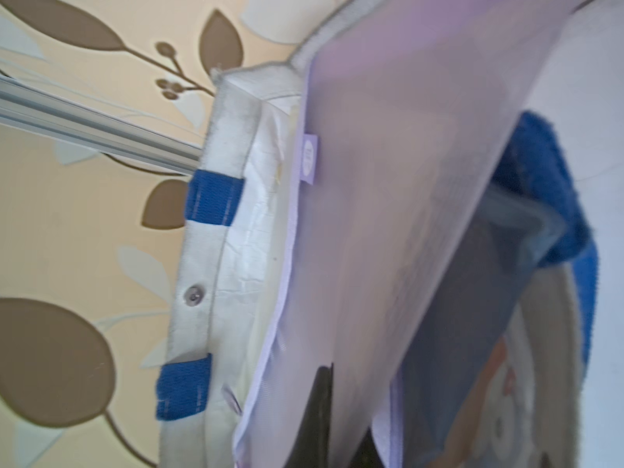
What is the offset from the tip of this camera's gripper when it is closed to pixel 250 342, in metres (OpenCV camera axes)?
(-0.063, 0.041, 0.145)

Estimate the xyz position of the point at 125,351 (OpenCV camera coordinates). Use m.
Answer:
(-0.224, 0.134, 0.339)

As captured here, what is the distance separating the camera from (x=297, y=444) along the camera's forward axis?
0.206 ft

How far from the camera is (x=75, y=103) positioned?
0.336 meters

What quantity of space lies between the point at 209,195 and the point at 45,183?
26.4 cm

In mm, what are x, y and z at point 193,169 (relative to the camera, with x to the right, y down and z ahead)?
(-189, -98, 441)

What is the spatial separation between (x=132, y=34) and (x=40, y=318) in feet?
0.936

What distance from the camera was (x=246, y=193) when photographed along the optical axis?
211 mm

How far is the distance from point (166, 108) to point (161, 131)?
5.3 cm

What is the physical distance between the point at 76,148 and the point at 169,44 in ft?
0.630

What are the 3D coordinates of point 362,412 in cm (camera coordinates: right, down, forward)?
(1.4, 4.6, 7.1)

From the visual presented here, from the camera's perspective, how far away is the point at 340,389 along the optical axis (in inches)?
3.16

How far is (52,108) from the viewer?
0.325 metres

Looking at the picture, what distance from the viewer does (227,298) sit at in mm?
234

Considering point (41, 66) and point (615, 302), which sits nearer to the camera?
point (615, 302)

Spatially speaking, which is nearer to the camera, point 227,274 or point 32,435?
point 227,274

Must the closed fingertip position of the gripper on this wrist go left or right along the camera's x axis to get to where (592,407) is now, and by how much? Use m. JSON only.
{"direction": "right", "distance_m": 0.224}

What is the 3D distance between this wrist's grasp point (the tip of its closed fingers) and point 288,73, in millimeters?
131

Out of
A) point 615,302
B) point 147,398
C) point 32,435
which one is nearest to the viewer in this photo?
point 615,302

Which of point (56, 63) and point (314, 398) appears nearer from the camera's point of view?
point (314, 398)

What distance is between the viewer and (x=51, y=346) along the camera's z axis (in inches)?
11.80

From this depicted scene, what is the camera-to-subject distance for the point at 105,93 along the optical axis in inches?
12.78

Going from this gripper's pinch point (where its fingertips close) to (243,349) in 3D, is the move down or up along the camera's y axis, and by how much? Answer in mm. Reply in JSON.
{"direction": "down", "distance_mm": 46}

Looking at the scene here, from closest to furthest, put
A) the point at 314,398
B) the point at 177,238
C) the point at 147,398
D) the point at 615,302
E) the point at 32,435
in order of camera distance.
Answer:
1. the point at 314,398
2. the point at 615,302
3. the point at 32,435
4. the point at 147,398
5. the point at 177,238

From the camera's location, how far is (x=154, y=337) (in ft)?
1.189

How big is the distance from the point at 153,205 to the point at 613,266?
52.4 centimetres

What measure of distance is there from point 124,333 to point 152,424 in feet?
0.362
